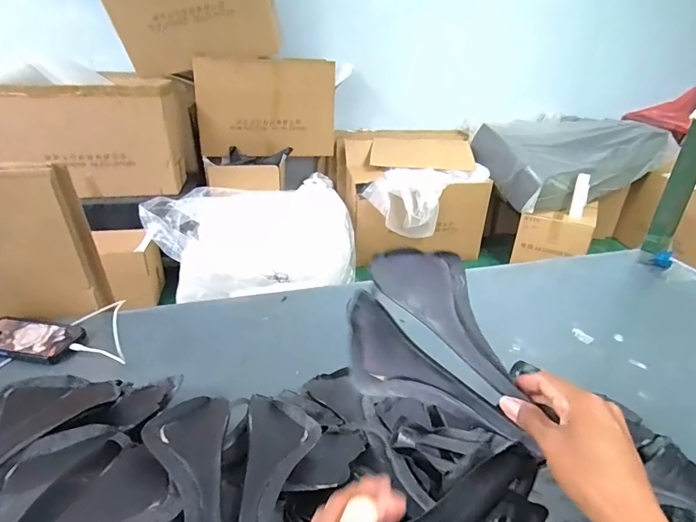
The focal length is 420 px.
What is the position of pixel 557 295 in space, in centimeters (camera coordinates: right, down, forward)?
(43.3, 7.1, 87.1)

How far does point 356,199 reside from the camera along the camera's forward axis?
2.35 meters

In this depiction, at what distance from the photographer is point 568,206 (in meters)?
2.44

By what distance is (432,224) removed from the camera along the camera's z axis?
2.39 metres

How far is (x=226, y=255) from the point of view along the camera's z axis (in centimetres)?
213.0

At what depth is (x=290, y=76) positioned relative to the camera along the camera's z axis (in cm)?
225.3

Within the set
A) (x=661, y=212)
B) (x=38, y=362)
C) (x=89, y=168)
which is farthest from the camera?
(x=89, y=168)

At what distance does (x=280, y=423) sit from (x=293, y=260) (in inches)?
71.38

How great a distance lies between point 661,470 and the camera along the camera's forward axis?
19.11 inches

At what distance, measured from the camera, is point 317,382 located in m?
0.61

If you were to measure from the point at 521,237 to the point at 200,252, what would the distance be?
69.60 inches

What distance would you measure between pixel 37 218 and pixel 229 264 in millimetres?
1454

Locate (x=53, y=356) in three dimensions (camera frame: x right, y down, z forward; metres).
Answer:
(-0.452, 0.147, 0.646)

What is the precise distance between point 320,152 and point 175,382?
221.0cm

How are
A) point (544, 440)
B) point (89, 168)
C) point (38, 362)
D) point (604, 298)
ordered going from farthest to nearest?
1. point (89, 168)
2. point (604, 298)
3. point (38, 362)
4. point (544, 440)

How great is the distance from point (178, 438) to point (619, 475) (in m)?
0.37

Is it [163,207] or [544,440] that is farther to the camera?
[163,207]

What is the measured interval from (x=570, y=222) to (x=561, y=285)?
1782mm

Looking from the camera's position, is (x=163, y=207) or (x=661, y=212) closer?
(x=661, y=212)

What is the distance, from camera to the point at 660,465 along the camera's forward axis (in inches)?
19.20

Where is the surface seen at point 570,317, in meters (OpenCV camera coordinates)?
(0.428, 0.109, 0.806)

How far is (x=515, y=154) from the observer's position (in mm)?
2356

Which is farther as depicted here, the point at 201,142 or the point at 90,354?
the point at 201,142
